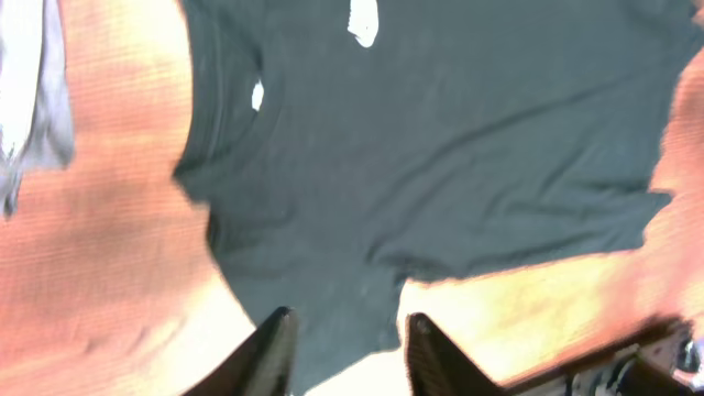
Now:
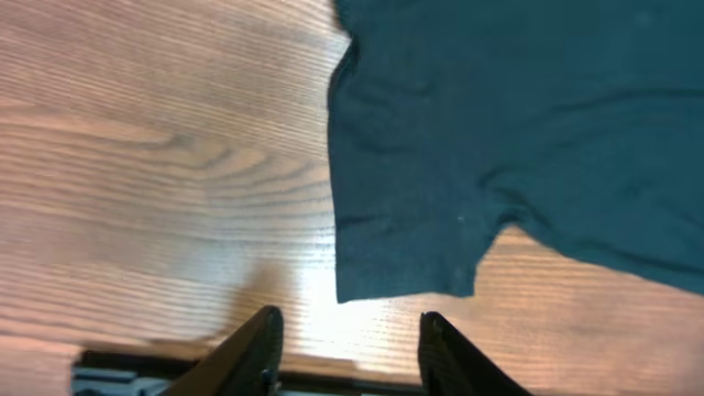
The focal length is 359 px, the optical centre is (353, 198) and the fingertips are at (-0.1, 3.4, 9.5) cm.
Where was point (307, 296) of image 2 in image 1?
out of view
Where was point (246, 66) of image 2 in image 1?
[130, 262]
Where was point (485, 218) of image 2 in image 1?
[384, 282]
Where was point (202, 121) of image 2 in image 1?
[111, 319]
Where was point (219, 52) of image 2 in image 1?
[100, 262]
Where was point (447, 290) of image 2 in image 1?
[379, 350]
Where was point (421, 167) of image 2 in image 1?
[313, 270]
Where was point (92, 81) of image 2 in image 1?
out of view
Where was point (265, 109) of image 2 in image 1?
[162, 285]
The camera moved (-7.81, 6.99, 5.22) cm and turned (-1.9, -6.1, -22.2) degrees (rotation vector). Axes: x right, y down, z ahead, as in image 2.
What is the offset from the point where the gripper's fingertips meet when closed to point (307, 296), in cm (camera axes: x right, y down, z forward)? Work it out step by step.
Match in image 1: out of view, so can't triangulate
Depth ≈ 31.8 cm
Right of the camera = (x − centre x) × depth ÷ focal length = (307 − 353) × 31.8 ÷ 359 = -4.1 cm
Down from the camera = (y − centre y) × depth ÷ focal length = (296 − 198) × 31.8 ÷ 359 = 8.7 cm
From the fingertips = (right, down, depth) − fingertips = (-4.1, 8.7, 31.8) − (-0.1, 3.4, 9.5) = (-4.0, 5.3, 22.3) cm
Between the fingers? no
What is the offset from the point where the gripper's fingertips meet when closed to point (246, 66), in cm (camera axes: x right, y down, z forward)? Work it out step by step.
Match in image 1: (130, 262)
Lens distortion: small
Without the rotation = (130, 262) rotated by (1.9, 6.1, 22.2) degrees = (175, 170)
Disparity in y = 170 − 66 = 104 px
Pixels from centre = 170 − 198 = -28 px
Depth = (focal length × move down − pixels from centre × move ahead) ÷ disparity = (359 × 6.99 − (-28) × 5.22) ÷ 104 = (2509.41 − (-146.16)) ÷ 104 = 2655.57 ÷ 104 = 25.5 cm
Right of the camera = (x − centre x) × depth ÷ focal length = (246 − 353) × 25.5 ÷ 359 = -7.6 cm
Down from the camera = (y − centre y) × depth ÷ focal length = (66 − 198) × 25.5 ÷ 359 = -9.4 cm
From the fingertips = (right, down, depth) − fingertips = (-7.6, -9.4, 25.5) − (-0.1, 3.4, 9.5) = (-7.5, -12.8, 16.0) cm
Between the fingers? no
